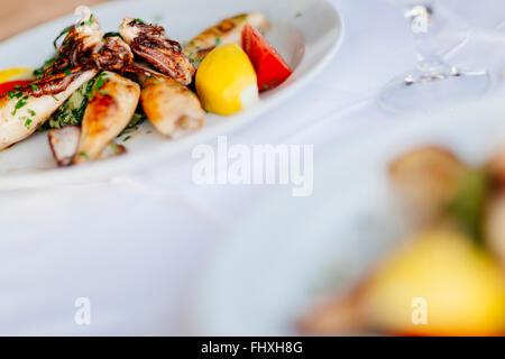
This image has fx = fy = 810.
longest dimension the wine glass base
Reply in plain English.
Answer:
It's 78 mm long.
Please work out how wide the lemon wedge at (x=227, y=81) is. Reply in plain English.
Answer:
Close to 51 mm.
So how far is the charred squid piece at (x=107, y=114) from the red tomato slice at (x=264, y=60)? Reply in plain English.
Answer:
About 133 mm, straight-line.
